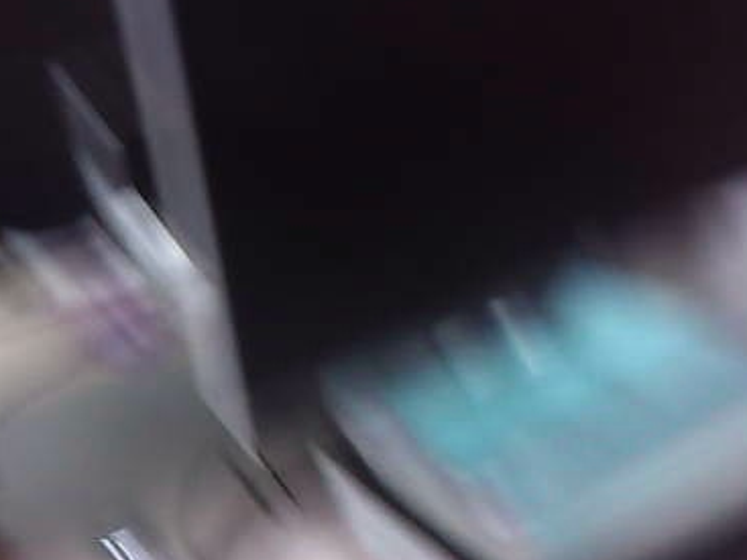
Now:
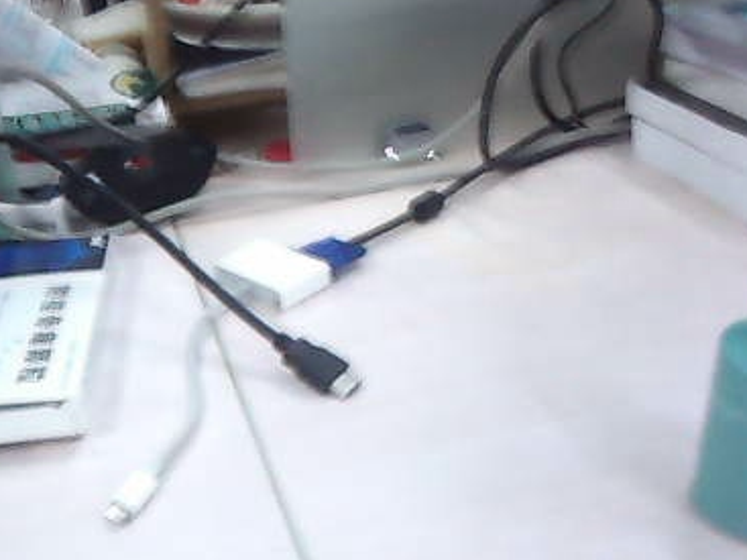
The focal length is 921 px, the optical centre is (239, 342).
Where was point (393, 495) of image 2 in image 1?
out of view
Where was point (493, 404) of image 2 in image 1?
out of view
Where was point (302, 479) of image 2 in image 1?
out of view
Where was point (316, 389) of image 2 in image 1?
out of view
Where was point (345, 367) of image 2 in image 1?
out of view
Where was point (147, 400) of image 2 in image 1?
out of view
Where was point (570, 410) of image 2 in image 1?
out of view
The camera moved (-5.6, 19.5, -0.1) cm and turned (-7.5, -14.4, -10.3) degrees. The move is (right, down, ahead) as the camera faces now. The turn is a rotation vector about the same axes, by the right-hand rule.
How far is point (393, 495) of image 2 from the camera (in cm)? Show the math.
Same point in image 1: out of view, so can't triangulate
Depth ≈ 36.9 cm
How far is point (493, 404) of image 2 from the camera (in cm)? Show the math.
Same point in image 1: out of view, so can't triangulate
Depth ≈ 41.5 cm
